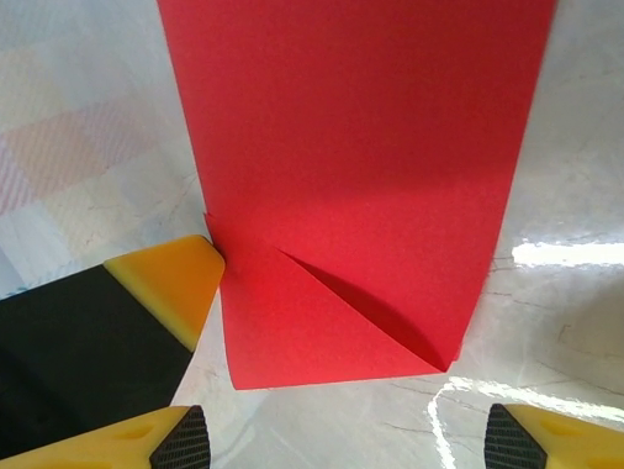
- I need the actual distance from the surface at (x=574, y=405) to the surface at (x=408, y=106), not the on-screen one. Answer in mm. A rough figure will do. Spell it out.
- sixty-eight millimetres
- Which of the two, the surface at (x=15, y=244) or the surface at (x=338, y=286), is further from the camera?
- the surface at (x=15, y=244)
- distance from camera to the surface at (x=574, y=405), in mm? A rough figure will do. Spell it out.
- ninety-four millimetres
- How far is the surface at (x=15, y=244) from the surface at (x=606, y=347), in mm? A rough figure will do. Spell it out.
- five hundred twenty-five millimetres
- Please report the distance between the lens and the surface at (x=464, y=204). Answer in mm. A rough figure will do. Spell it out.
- ninety millimetres
